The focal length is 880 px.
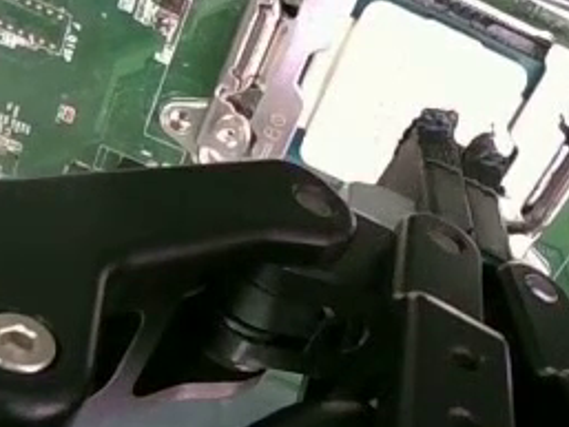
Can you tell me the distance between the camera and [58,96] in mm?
214

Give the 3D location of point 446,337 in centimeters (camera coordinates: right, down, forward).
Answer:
(1.7, 1.3, 9.2)

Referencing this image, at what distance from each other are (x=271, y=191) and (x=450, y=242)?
2.7cm

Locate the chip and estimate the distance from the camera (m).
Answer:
(428,67), 0.187 m

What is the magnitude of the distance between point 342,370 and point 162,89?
0.120 m

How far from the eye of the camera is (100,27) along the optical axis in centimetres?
20.4

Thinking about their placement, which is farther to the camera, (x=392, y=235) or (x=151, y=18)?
(x=151, y=18)

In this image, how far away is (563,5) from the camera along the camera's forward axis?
18.2 cm

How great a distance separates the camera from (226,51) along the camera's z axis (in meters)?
0.201

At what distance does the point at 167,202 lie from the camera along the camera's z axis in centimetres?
9.9

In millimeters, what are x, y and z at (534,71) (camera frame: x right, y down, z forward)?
(54, -31, 186)

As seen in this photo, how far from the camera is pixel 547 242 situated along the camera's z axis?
8.36 inches

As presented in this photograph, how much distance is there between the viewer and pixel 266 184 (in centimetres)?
11.0

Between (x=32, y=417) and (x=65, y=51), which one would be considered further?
(x=65, y=51)

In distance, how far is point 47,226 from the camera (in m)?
0.087

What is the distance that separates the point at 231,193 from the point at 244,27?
0.095 meters

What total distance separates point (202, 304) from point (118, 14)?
0.112 meters

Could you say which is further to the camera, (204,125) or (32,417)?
(204,125)
